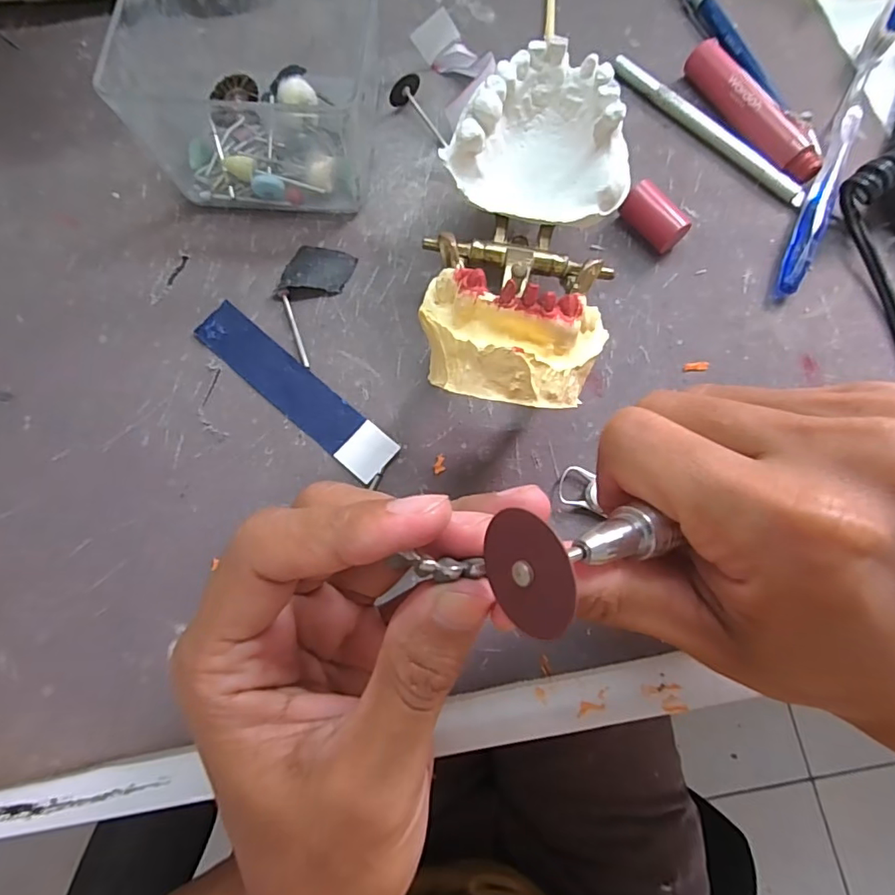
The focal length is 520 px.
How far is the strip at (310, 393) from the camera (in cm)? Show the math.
Opposite edges: (208, 315), (385, 468)
Physical size ~ 9.9 cm
Size in pixels = sqrt((385 - 208)**2 + (468 - 315)**2) = 234 px
Depth = focal length * physical size / size in pixels = 520 * 9.9 / 234 = 22.0 cm
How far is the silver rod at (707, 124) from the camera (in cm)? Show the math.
Opposite edges: (613, 60), (801, 200)
Physical size ~ 11.8 cm
Size in pixels = sqrt((801 - 613)**2 + (200 - 60)**2) = 234 px
Depth = focal length * physical size / size in pixels = 520 * 11.8 / 234 = 26.2 cm
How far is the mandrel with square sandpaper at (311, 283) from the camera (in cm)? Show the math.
Opposite edges: (351, 254), (301, 363)
Physical size ~ 5.3 cm
Size in pixels = sqrt((351 - 301)**2 + (363 - 254)**2) = 120 px
Depth = focal length * physical size / size in pixels = 520 * 5.3 / 120 = 23.0 cm
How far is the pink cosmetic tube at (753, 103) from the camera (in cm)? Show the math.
Opposite edges: (692, 50), (814, 177)
Physical size ~ 8.7 cm
Size in pixels = sqrt((814 - 692)**2 + (177 - 50)**2) = 176 px
Depth = focal length * physical size / size in pixels = 520 * 8.7 / 176 = 25.7 cm
